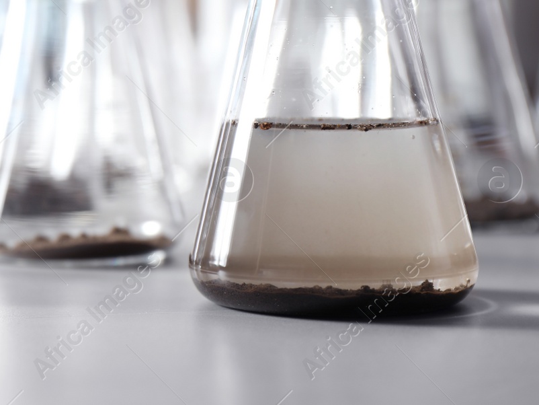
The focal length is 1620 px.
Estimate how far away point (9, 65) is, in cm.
59.1
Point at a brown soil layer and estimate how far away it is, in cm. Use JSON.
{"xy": [329, 300], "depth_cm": 46.4}
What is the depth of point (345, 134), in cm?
47.1
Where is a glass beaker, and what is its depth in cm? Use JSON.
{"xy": [333, 103], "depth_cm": 47.8}
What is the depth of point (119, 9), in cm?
59.2
